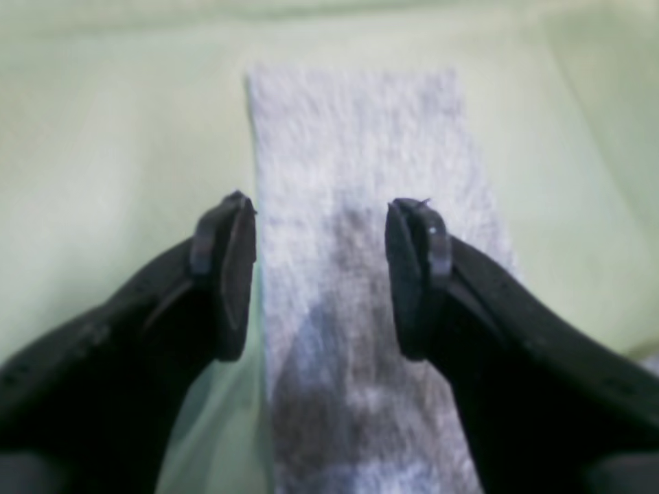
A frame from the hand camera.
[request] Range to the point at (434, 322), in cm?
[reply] 8
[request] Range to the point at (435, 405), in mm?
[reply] 135
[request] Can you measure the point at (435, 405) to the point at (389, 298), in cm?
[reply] 4
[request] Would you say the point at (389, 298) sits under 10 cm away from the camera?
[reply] nope
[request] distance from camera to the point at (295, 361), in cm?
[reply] 13
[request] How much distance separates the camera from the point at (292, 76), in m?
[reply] 0.16
